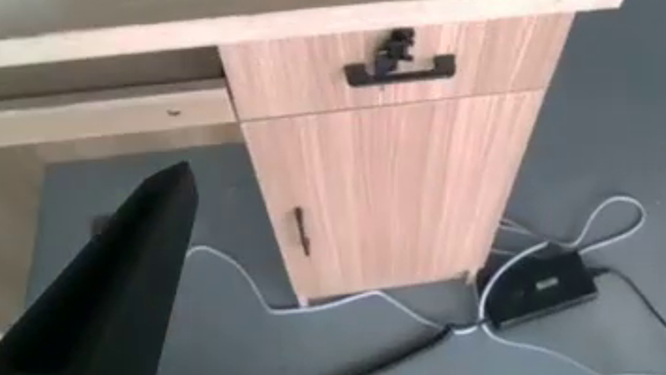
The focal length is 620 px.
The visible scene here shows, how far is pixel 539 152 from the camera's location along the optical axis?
1263mm

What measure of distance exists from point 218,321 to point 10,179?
0.44 metres

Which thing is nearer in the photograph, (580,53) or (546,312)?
(546,312)

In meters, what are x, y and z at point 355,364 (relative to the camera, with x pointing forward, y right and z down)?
(1.045, 0.038, 0.309)

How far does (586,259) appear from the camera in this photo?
3.737 ft

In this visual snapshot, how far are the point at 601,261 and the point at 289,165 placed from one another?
2.446 ft

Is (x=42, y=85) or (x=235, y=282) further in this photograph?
(x=235, y=282)

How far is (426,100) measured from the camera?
1.988ft

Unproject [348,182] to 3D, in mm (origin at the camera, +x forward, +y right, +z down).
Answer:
(728, 17, -5)

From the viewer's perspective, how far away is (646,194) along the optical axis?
1.21 metres

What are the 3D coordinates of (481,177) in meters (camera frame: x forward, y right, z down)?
(0.750, 0.185, -0.013)

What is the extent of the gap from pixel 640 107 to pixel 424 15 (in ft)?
3.34

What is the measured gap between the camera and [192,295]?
3.604 ft

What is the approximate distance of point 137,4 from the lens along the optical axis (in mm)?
504

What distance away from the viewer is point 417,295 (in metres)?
1.11

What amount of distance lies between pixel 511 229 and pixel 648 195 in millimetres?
307

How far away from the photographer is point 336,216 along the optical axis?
804 mm

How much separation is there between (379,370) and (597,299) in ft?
1.42

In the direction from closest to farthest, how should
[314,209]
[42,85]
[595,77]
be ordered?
[42,85]
[314,209]
[595,77]

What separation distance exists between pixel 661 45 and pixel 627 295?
0.65 metres

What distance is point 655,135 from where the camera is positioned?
127.5 cm

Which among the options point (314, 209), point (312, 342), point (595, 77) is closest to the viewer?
point (314, 209)

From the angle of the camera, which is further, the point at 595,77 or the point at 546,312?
the point at 595,77
